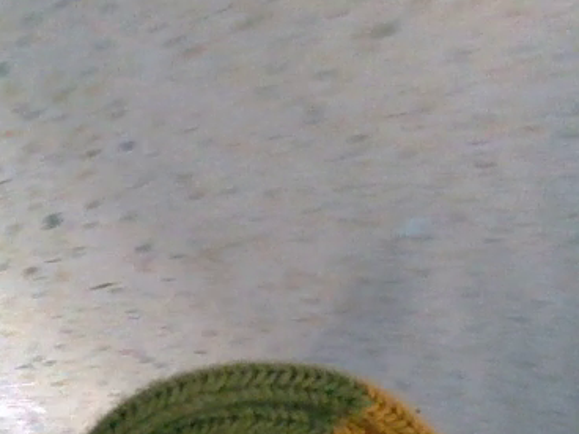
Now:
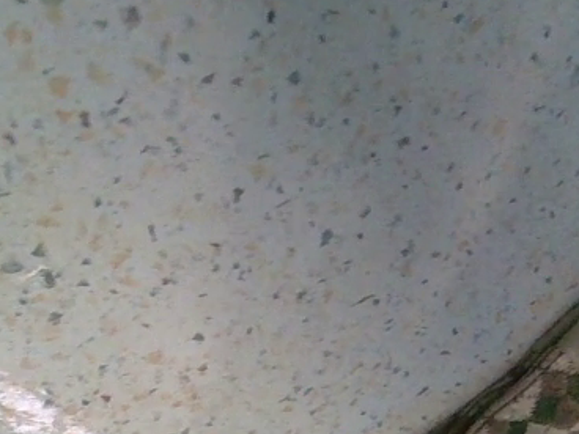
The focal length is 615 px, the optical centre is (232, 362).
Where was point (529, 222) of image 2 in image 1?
[282, 242]
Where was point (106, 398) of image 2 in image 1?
out of view
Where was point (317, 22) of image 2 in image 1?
[18, 24]
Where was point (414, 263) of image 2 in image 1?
[155, 261]
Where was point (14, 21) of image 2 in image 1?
out of view
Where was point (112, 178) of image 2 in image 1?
out of view
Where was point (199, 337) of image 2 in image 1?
out of view
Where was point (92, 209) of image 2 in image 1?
out of view
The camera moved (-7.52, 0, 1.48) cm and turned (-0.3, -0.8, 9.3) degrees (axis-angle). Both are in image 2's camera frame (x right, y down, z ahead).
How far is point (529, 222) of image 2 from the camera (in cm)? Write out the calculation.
Same point in image 1: (282, 242)
Lens distortion: small
Corrected for the turn = (282, 242) rotated by (0.3, 0.8, -9.3) degrees = (270, 231)
Parallax in x = 270 - 529 = -259 px
Pixels from centre = 270 - 232 = 38 px
Depth = (focal length × move right - pixels from centre × move ahead) / parallax = (615 × (-7.52) - 38 × 1.48) / (-259) = (-4624.8 - 56.24) / (-259) = -4681.04 / (-259) = 18.1 cm
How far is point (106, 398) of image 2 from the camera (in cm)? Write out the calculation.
Same point in image 1: out of view, so can't triangulate
Depth ≈ 14.8 cm
